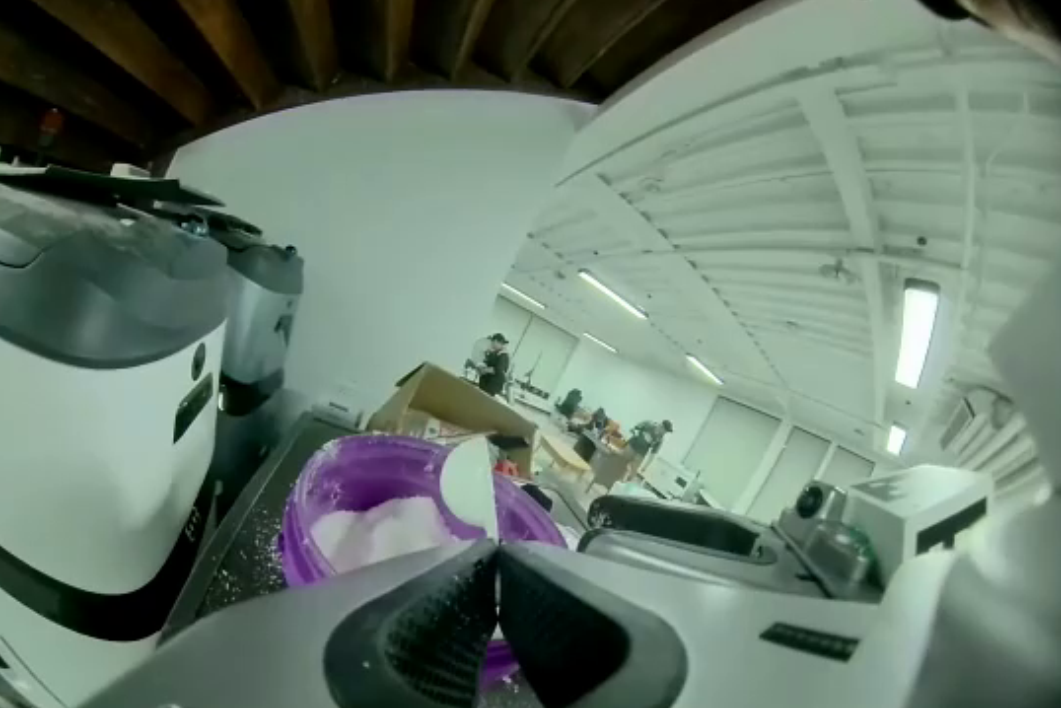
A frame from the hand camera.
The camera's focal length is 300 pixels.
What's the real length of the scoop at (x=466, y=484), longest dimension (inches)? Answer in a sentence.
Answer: The object referred to as the scoop at (x=466, y=484) is roughly 1.6in long.
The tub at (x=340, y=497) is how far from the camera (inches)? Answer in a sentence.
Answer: The tub at (x=340, y=497) lies at roughly 7.7in from the camera.
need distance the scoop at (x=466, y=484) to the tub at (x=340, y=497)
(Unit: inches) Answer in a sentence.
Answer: A straight line from the scoop at (x=466, y=484) to the tub at (x=340, y=497) would be 4.5in long.
